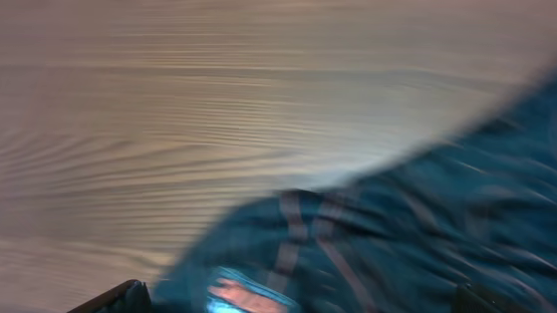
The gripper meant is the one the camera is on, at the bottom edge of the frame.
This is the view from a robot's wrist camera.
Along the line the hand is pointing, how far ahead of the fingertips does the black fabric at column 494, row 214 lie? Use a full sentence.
The gripper's remaining advance to be level with the black fabric at column 494, row 214 is 19.9 cm.
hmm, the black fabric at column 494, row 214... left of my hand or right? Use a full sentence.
The black fabric at column 494, row 214 is positioned to the gripper's right.
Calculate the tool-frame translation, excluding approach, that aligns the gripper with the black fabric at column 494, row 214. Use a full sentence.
It's 18.5 cm to the right and 8.8 cm down in the gripper's frame.
